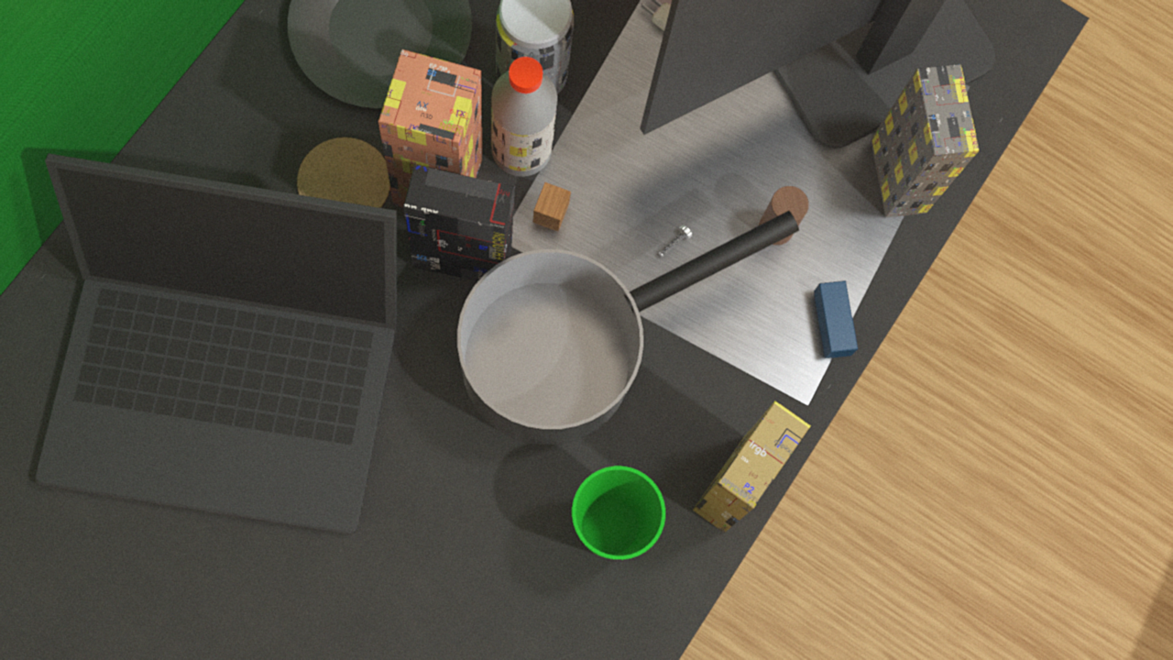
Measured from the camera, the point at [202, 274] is 4.7 feet away.
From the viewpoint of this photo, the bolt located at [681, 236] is 4.9 feet away.
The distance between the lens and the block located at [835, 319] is 4.8 feet.
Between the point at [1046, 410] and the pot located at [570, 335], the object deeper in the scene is the point at [1046, 410].
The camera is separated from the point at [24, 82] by 4.2 feet.
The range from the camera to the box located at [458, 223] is 4.4 feet.
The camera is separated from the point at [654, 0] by 5.1 feet.
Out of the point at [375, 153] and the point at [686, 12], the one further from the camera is the point at [375, 153].
